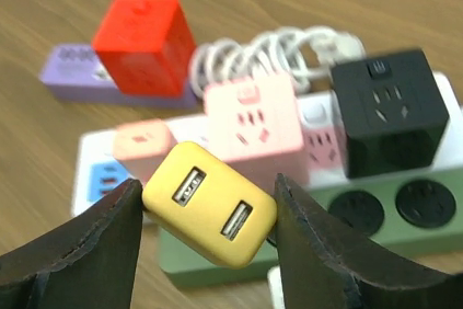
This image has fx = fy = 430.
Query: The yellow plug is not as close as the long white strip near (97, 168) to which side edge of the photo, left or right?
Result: left
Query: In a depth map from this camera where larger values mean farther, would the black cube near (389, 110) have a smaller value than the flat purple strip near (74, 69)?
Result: yes
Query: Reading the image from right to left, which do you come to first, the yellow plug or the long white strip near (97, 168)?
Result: the yellow plug
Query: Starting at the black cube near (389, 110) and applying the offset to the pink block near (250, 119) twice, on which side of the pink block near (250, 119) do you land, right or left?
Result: left
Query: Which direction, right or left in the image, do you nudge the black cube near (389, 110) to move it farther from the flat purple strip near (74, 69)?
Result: right
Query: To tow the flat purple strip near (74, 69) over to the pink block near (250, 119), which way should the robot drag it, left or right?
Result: right
